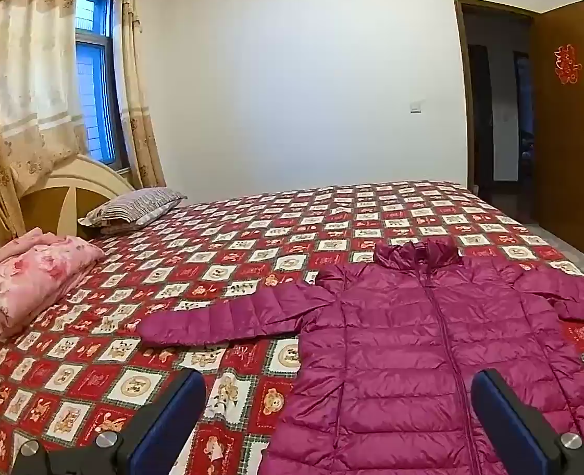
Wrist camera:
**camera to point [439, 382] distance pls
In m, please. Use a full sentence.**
The distance between the camera and point [439, 382] comes out to 0.33 meters.

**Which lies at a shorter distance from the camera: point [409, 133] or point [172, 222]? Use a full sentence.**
Point [409, 133] and point [172, 222] differ in depth, and the closer of them is point [172, 222].

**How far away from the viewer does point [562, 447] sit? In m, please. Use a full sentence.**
The distance from the camera to point [562, 447] is 0.05 meters.

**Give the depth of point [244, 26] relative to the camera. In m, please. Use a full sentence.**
The range from the camera to point [244, 26] is 2.18 meters.

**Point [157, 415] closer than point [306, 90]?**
yes

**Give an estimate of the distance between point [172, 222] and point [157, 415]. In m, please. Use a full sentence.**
From point [172, 222] to point [157, 415] it is 1.53 meters.

